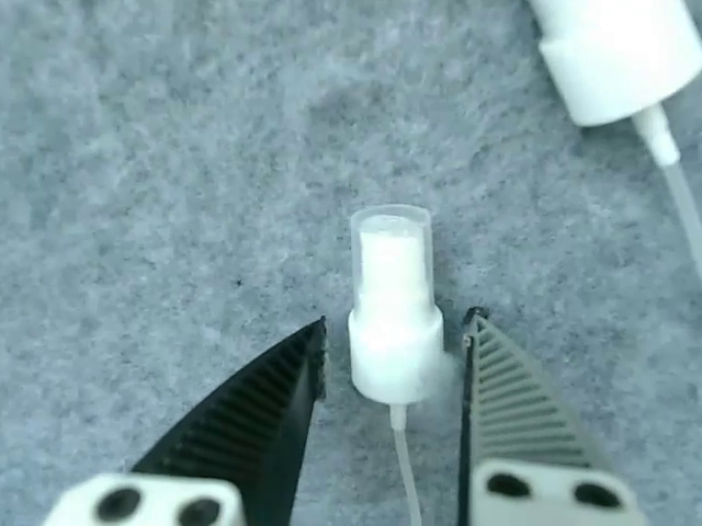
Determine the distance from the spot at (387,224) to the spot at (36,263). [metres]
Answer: 0.088
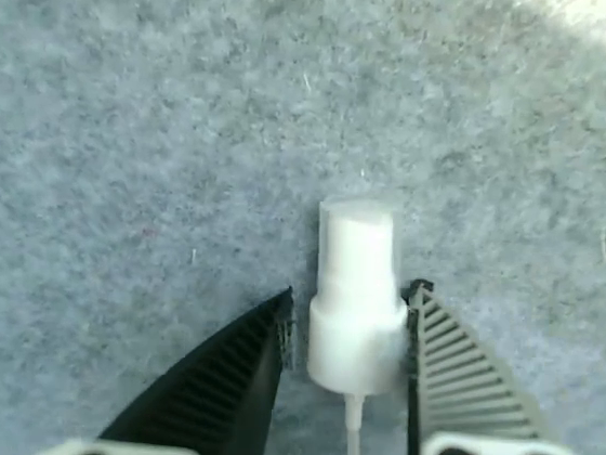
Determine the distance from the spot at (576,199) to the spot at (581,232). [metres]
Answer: 0.008
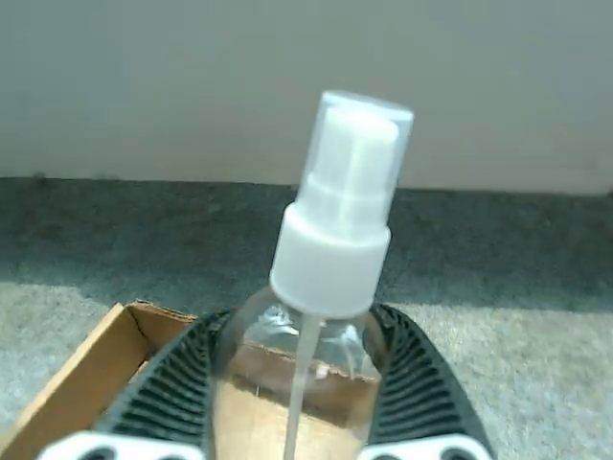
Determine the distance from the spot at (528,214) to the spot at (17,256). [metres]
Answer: 0.372
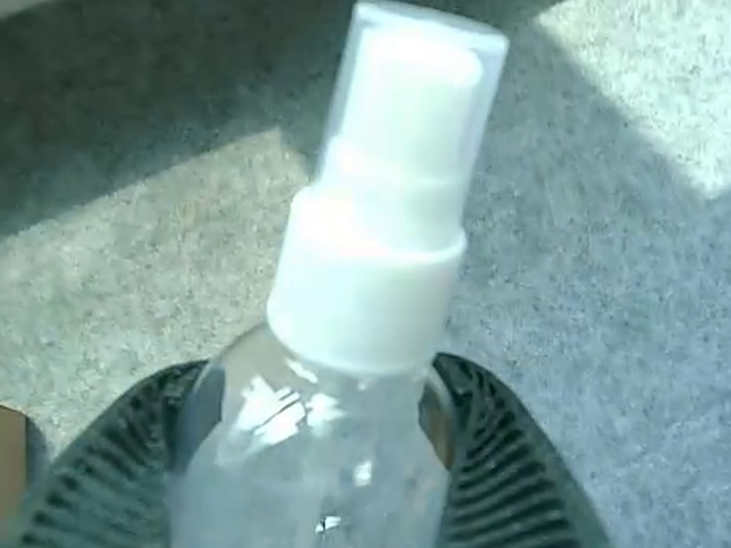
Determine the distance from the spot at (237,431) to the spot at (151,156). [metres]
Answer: 0.248
